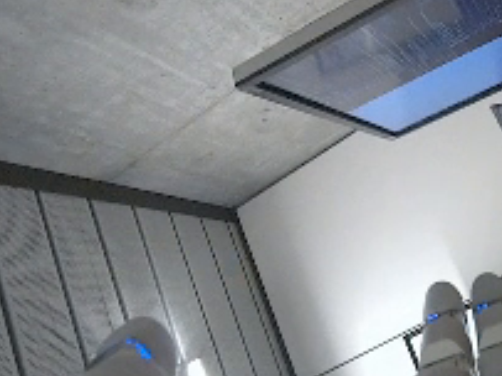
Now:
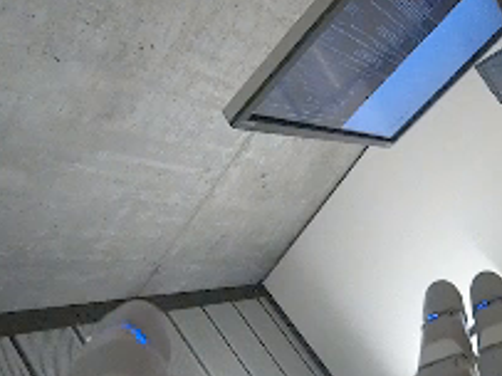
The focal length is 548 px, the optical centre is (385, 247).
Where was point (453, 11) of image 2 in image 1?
[489, 44]
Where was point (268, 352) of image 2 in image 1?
[221, 278]
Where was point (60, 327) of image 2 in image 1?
[22, 187]
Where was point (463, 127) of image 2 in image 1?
[470, 137]
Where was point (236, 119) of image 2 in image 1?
[249, 80]
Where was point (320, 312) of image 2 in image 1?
[282, 258]
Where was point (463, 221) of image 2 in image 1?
[445, 221]
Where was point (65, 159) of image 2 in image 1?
[72, 30]
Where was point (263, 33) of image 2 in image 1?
out of view
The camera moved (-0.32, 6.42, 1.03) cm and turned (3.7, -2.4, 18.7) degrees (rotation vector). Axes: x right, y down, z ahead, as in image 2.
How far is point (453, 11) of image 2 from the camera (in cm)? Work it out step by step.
Match in image 1: (489, 44)
Lens distortion: small, but non-square pixels can throw off triangulation
Depth ≈ 89.6 cm
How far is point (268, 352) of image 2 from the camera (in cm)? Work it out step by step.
Match in image 1: (221, 278)
Lens distortion: small, but non-square pixels can throw off triangulation
Depth ≈ 243.2 cm
